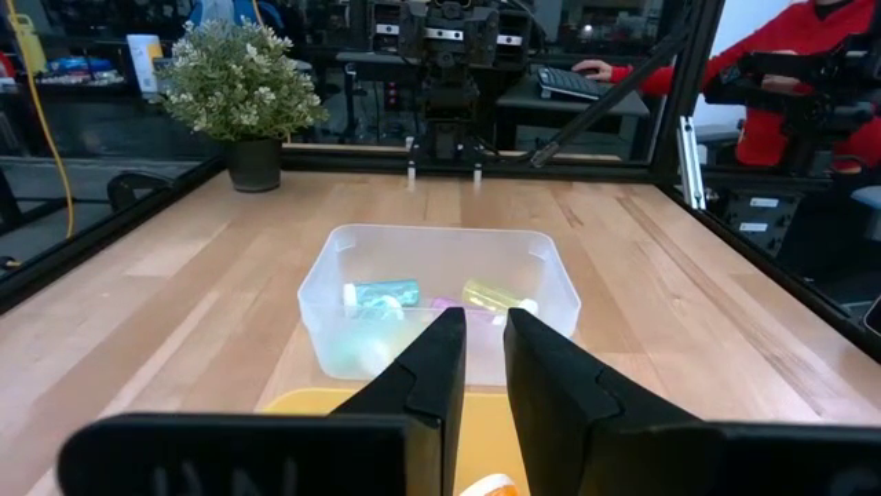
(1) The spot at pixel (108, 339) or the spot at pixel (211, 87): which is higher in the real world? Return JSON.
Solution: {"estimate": "spot at pixel (211, 87)"}
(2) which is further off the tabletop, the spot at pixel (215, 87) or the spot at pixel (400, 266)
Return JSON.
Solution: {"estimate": "spot at pixel (215, 87)"}
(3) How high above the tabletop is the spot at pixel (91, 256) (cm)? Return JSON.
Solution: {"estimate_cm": 0.0}
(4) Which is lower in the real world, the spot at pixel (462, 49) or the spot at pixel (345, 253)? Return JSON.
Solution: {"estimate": "spot at pixel (345, 253)"}
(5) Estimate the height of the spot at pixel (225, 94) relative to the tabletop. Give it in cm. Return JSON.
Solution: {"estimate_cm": 14.2}
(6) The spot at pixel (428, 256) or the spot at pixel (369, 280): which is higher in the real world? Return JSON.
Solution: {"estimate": "spot at pixel (428, 256)"}
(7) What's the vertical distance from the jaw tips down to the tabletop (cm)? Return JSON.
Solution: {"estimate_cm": 16.2}
